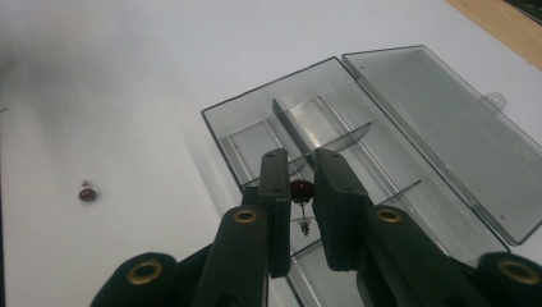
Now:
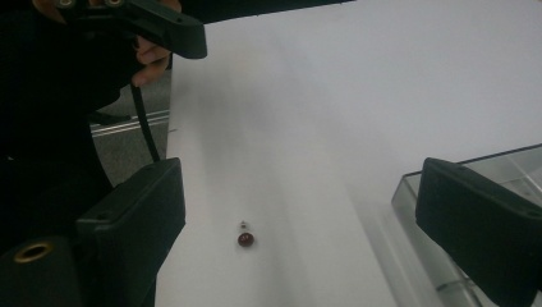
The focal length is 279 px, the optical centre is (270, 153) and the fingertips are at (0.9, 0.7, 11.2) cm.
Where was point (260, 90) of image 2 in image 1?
[97, 52]
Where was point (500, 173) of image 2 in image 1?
[302, 91]
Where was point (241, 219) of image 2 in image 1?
[83, 178]
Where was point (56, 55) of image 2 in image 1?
out of view
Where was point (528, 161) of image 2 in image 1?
[318, 79]
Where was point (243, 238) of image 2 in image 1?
[83, 194]
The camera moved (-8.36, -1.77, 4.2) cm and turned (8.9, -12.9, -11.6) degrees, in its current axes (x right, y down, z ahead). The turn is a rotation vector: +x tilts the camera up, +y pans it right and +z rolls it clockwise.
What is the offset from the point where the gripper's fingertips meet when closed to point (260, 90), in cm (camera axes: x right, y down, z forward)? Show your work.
Match in image 1: (97, 52)
Lens distortion: small
Corrected for the turn = (97, 52) rotated by (-8.9, 12.9, 11.6) degrees = (196, 84)
Disparity in x = 196 - 260 = -64 px
Pixels from centre = 196 - 270 = -74 px
Depth = (focal length * move right - pixels from centre * move ahead) / disparity = (279 * (-8.36) - (-74) * 4.2) / (-64) = (-2332.44 - (-310.8)) / (-64) = -2021.64 / (-64) = 31.6 cm
Right of the camera = (x - centre x) * depth / focal length = (260 - 270) * 31.6 / 279 = -1.1 cm
Down from the camera = (y - centre y) * depth / focal length = (90 - 153) * 31.6 / 279 = -7.1 cm
From the fingertips = (right, down, depth) - fingertips = (-1.1, -7.1, 31.6) - (0.9, 0.7, 11.2) = (-2.0, -7.8, 20.4) cm
Is that point where the fingertips would close? no
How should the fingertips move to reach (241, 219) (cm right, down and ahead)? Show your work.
Match in image 1: (83, 178)
Lens distortion: small
Corrected for the turn = (83, 178) rotated by (-8.9, 12.9, 11.6) degrees = (156, 188)
Disparity in x = 156 - 241 = -85 px
Pixels from centre = 156 - 270 = -114 px
Depth = (focal length * move right - pixels from centre * move ahead) / disparity = (279 * (-8.36) - (-114) * 4.2) / (-85) = (-2332.44 - (-478.8)) / (-85) = -1853.64 / (-85) = 21.8 cm
Right of the camera = (x - centre x) * depth / focal length = (241 - 270) * 21.8 / 279 = -2.3 cm
Down from the camera = (y - centre y) * depth / focal length = (219 - 153) * 21.8 / 279 = 5.2 cm
From the fingertips = (right, down, depth) - fingertips = (-2.3, 5.2, 21.8) - (0.9, 0.7, 11.2) = (-3.2, 4.5, 10.6) cm
Is that point where the fingertips would close? no
